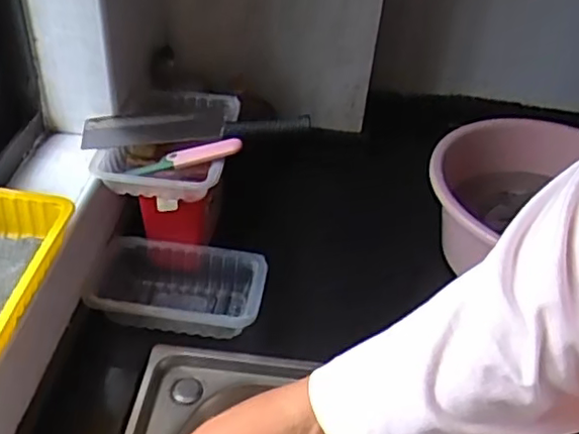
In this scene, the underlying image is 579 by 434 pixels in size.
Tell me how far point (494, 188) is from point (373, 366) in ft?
2.383

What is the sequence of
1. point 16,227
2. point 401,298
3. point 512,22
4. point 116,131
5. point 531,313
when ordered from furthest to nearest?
1. point 512,22
2. point 401,298
3. point 116,131
4. point 16,227
5. point 531,313

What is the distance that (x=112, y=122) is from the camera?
83.8 cm

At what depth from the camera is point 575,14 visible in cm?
102.1

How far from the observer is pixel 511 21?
1.102 m

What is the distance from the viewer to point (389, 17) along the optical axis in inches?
43.23

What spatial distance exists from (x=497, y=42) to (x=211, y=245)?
0.631 meters

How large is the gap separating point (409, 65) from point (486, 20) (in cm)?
16.7

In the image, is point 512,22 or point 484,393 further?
point 512,22

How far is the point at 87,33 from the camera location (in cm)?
76.4

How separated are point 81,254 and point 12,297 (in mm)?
239

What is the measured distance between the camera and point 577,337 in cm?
29.2

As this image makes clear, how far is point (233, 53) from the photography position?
1049mm

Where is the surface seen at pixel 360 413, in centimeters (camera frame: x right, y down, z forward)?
(3.8, 10.6, 34.9)

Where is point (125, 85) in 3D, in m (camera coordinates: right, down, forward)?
(-0.257, -0.207, 1.011)

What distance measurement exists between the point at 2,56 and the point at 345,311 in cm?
57.1

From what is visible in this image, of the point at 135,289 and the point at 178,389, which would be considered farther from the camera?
the point at 135,289

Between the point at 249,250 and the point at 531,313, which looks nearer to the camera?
the point at 531,313

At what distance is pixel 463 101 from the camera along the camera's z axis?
1.196 m

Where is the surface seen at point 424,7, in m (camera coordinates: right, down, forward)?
(0.238, -0.369, 1.142)

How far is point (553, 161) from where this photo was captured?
1.019m

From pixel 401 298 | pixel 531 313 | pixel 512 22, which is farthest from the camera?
pixel 512 22

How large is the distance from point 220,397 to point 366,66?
58.2 centimetres
